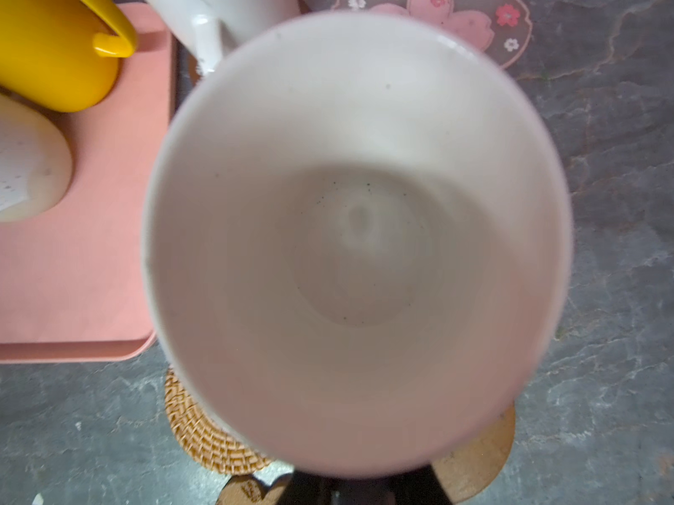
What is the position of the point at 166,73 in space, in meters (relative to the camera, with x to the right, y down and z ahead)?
(-0.143, -0.142, 0.248)

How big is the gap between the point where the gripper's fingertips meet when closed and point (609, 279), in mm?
211

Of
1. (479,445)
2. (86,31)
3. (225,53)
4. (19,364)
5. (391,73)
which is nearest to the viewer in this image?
(391,73)

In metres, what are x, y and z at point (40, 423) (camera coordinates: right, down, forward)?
(-0.231, 0.126, 0.244)

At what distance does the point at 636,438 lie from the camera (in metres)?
0.180

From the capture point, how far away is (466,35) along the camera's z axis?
0.691 feet

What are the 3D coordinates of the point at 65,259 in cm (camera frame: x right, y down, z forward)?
(-21.9, 0.5, 24.8)

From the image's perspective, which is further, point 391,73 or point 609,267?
point 609,267

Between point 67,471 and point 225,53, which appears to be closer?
point 225,53

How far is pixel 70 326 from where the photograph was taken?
243mm

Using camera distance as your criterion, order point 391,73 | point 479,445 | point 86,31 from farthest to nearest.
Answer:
point 86,31, point 479,445, point 391,73

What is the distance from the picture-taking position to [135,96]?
0.251 metres

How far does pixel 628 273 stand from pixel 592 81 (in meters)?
0.136

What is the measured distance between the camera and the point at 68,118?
259 millimetres

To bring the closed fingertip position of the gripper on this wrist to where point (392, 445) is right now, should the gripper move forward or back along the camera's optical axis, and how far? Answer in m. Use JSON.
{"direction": "back", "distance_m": 0.038}

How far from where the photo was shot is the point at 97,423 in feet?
0.776

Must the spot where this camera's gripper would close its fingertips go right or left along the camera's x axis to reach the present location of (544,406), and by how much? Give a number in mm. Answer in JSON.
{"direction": "right", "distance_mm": 138}

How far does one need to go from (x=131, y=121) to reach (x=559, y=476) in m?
0.409

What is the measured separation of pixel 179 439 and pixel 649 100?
418 mm

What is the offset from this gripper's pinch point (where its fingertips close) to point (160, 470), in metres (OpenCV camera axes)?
(-0.137, 0.104, 0.131)

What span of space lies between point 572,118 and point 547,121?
1.8 centimetres

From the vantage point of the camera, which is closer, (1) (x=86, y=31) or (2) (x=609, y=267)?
(2) (x=609, y=267)

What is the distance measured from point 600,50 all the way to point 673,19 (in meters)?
0.057

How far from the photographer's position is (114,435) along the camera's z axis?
234mm

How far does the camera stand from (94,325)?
240mm

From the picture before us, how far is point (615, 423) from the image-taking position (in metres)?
0.182

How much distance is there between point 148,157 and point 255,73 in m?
0.234
